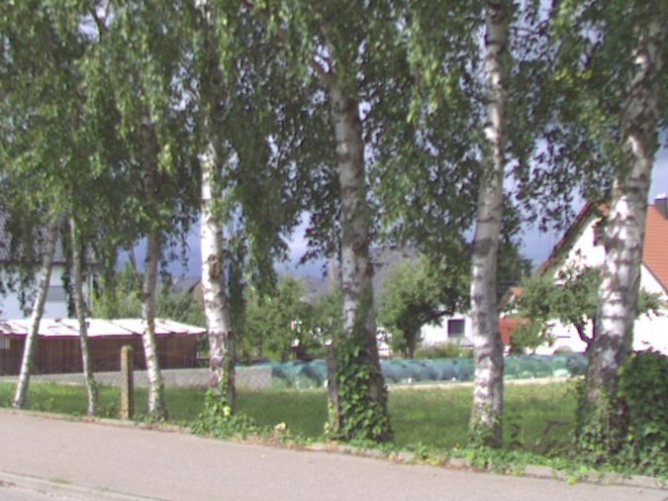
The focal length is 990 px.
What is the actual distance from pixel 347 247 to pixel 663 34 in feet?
10.4

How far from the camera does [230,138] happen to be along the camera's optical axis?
10083 millimetres

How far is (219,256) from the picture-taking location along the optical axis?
34.2 feet

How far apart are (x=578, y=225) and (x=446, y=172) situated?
290 centimetres

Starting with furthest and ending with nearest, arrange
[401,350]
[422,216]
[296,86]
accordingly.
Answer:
[401,350], [296,86], [422,216]

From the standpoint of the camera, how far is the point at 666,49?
330 inches

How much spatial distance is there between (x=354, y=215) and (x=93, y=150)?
12.4 feet

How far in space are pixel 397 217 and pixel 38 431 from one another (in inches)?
196

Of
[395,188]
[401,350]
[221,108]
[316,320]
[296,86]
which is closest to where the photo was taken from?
[395,188]

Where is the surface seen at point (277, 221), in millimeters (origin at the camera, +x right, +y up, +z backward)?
(-581, 281, -9905)

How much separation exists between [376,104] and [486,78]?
978 mm

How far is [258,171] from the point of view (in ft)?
33.2

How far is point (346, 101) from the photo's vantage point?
9.27m

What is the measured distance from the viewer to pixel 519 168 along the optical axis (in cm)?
910

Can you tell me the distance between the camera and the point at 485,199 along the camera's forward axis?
8.77 meters

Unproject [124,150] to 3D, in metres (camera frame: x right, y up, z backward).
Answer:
(-2.53, 1.17, -11.70)

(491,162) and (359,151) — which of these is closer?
(491,162)

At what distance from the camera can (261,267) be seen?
1031 centimetres

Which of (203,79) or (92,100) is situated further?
(92,100)

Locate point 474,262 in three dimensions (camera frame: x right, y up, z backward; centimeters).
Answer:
(122, -11, -890)

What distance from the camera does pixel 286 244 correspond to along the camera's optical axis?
1010 cm

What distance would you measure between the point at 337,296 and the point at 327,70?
2.05 m

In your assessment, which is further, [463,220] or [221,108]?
[221,108]
